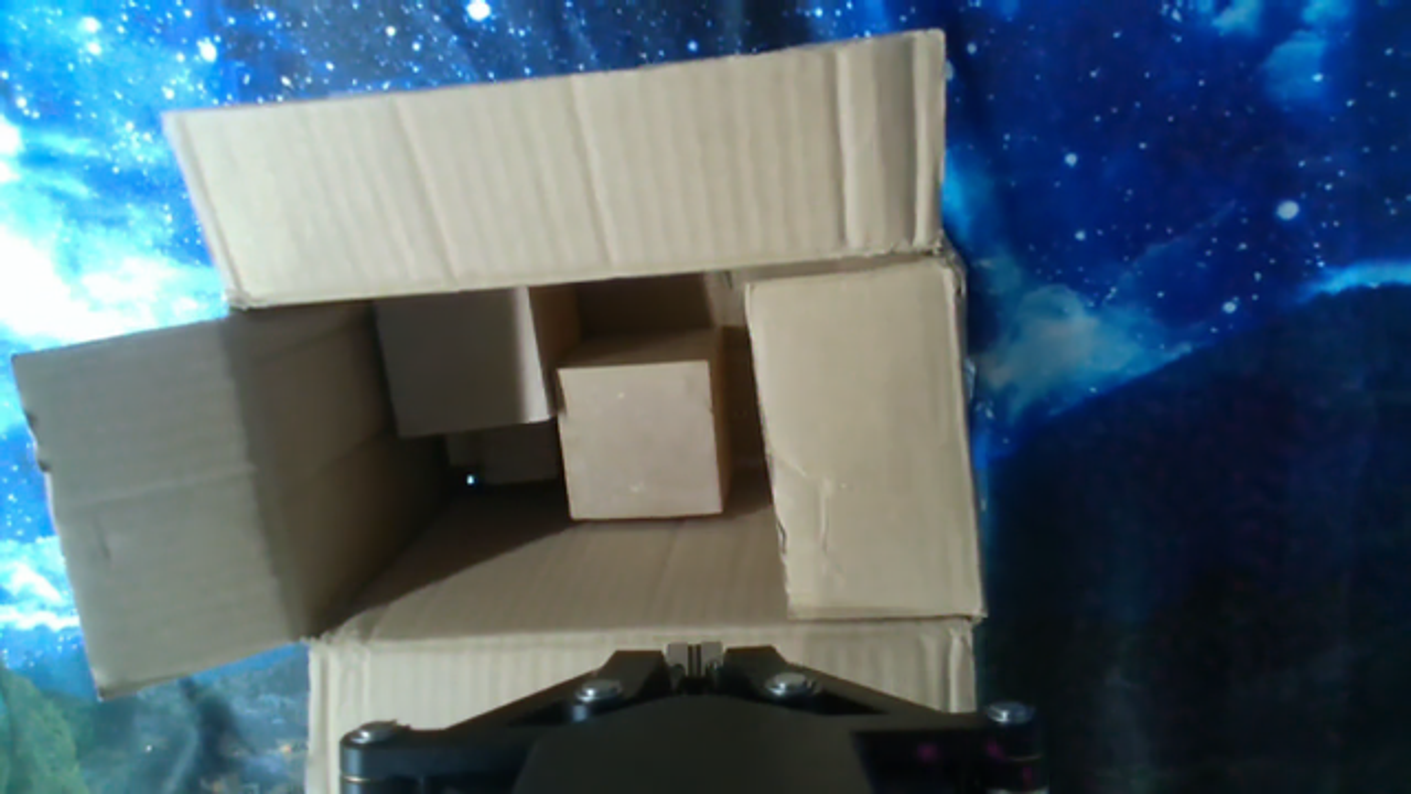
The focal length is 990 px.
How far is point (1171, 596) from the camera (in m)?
0.420
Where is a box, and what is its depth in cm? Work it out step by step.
Location: (644, 417)
Edges: (641, 333), (649, 516)
Size in the image = √((649 - 641)² + (516 - 333)²) = 183 px
Real size ≈ 7.2 cm
Depth = focal length · real size / size in the image = 990 · 7.2 / 183 = 39.0 cm
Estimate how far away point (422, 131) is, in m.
0.248
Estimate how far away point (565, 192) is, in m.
0.255
